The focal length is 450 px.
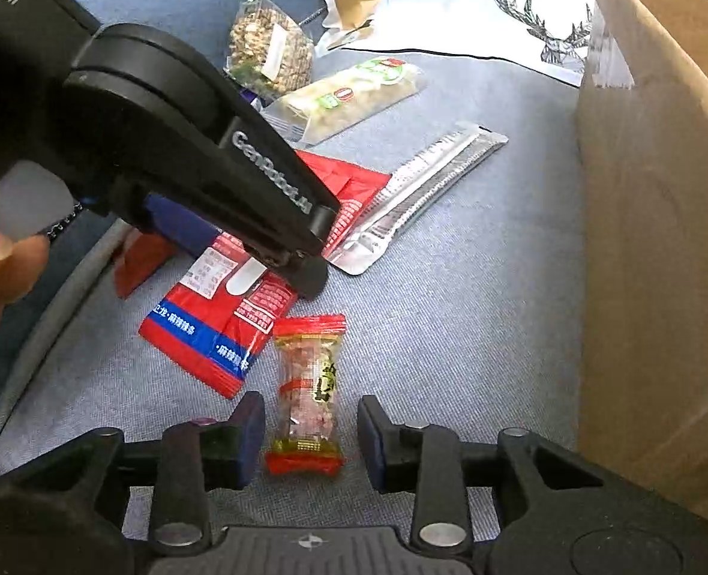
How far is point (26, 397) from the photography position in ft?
0.61

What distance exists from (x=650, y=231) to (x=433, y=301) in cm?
10.5

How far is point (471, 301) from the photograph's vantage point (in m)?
0.20

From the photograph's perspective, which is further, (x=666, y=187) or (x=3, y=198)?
(x=666, y=187)

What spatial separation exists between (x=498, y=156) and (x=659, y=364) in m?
0.20

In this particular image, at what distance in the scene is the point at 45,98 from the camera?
0.07m

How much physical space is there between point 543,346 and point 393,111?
0.706ft

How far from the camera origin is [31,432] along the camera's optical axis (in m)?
0.17

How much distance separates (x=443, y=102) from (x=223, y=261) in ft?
0.72

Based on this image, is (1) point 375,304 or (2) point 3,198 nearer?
(2) point 3,198

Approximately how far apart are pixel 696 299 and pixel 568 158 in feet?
0.71

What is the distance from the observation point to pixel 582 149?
0.27 m

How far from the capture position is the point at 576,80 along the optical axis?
341 mm

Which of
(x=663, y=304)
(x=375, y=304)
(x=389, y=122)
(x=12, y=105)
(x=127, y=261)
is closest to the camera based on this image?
(x=12, y=105)

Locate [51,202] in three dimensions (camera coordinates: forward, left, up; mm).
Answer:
(98, 79, 23)

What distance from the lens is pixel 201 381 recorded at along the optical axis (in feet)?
0.62

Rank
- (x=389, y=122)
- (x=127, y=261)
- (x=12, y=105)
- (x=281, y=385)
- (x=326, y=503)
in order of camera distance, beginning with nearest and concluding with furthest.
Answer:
(x=12, y=105) → (x=326, y=503) → (x=281, y=385) → (x=127, y=261) → (x=389, y=122)

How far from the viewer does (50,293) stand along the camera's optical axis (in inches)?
8.43

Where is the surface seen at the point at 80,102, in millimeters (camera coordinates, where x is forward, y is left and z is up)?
(77, 57, 40)

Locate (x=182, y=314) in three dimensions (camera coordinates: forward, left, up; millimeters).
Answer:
(197, 79, -12)

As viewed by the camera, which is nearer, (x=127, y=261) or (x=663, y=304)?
(x=663, y=304)

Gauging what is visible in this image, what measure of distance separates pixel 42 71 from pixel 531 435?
131 mm

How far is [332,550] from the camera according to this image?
0.05 meters
